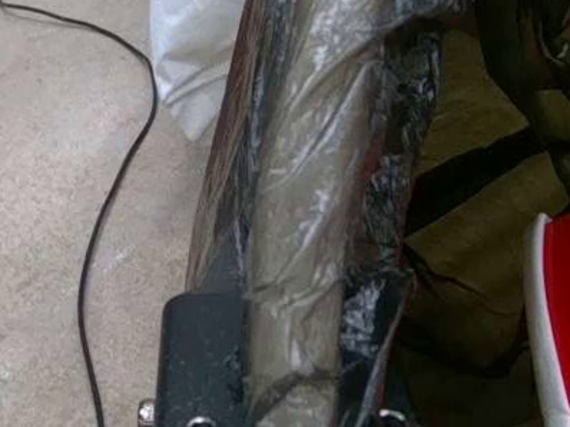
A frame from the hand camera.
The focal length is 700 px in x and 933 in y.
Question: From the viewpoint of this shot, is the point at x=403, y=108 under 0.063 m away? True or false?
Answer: false

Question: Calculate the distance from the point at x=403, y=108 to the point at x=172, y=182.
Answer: ~0.679 m

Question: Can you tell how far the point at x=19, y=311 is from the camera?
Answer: ~0.684 m

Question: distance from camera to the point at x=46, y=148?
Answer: ~0.878 m

